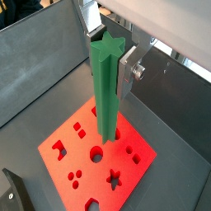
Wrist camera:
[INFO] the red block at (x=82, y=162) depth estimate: 33.2 centimeters
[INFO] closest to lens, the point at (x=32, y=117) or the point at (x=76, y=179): the point at (x=76, y=179)
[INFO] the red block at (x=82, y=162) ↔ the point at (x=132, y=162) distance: 12.7 centimeters
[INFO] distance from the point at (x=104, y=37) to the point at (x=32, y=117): 42.2 centimeters
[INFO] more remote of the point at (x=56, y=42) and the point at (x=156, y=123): the point at (x=56, y=42)
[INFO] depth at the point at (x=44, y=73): 50.2 centimeters
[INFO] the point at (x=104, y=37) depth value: 13.0 centimeters
